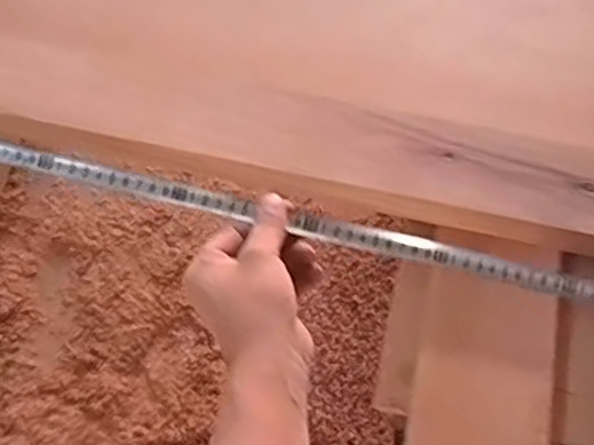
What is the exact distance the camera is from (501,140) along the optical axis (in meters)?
0.676

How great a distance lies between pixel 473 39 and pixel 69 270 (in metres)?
1.187

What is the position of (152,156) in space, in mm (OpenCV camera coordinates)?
(-156, -72, 753)

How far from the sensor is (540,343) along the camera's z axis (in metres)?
0.642

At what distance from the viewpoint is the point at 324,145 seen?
2.312 ft

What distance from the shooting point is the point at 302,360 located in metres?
0.438

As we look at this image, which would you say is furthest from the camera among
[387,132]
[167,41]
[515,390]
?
[167,41]

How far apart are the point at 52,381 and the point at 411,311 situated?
1.097 meters

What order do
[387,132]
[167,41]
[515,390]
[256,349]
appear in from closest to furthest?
[256,349] → [515,390] → [387,132] → [167,41]

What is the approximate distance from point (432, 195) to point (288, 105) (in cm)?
18.4

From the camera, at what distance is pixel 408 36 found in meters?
0.747

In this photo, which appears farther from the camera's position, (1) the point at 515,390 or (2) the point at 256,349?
(1) the point at 515,390

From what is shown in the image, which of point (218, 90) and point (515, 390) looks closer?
point (515, 390)

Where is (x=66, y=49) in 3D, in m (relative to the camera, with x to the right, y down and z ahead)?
(-0.260, -0.197, 0.798)

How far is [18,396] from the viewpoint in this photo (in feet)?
4.973

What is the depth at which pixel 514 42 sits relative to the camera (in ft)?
2.367

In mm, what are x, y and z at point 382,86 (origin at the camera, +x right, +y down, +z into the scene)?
(94, -147, 726)

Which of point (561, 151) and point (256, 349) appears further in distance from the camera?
point (561, 151)

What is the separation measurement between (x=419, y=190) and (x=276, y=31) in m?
0.257

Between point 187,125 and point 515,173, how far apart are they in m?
0.354

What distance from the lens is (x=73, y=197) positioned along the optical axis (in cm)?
168.2

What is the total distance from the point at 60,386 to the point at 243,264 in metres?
1.220

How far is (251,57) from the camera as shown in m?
0.769
